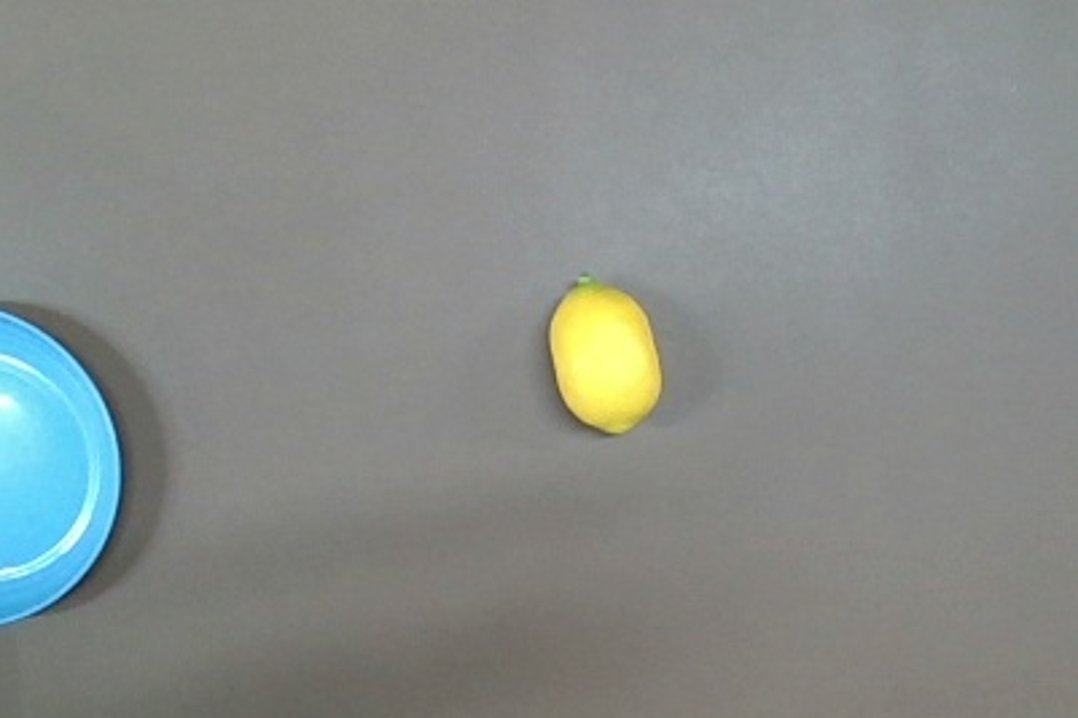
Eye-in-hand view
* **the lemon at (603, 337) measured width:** 2 inches
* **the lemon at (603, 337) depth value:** 23 inches
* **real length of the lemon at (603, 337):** 4 inches
